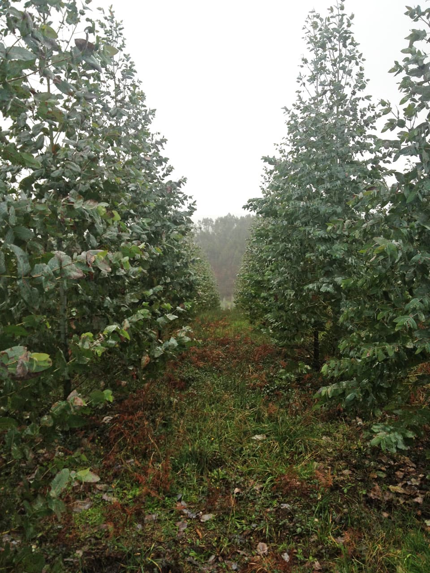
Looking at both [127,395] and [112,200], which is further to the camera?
[127,395]

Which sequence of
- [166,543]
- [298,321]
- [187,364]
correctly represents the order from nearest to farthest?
[166,543]
[298,321]
[187,364]

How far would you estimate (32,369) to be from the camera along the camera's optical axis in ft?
4.67

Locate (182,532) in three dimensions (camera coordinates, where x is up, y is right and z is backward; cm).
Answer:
(-230, -30, -341)

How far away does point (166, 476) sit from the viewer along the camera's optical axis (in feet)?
13.5

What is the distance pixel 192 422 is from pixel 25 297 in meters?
4.04

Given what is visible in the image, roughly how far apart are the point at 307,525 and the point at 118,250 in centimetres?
313

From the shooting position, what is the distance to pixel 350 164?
5664mm

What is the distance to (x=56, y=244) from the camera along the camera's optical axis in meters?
3.44

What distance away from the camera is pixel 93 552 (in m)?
3.13

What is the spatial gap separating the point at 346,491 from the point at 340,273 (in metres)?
2.82

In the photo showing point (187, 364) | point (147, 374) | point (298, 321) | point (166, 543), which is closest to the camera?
point (166, 543)

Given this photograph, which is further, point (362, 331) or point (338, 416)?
point (338, 416)

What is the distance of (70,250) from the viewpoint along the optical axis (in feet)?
9.82

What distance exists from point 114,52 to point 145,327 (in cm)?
241

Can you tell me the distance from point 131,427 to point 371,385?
337 centimetres

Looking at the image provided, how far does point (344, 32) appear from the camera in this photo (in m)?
5.73

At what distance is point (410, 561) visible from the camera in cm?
279

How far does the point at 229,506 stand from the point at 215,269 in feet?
216

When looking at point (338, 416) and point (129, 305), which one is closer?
point (129, 305)

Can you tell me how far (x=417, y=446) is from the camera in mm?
4637

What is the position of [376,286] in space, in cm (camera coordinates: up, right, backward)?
(0, 140, -318)

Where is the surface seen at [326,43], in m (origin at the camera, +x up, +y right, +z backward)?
(3.90, 1.78, -5.86)
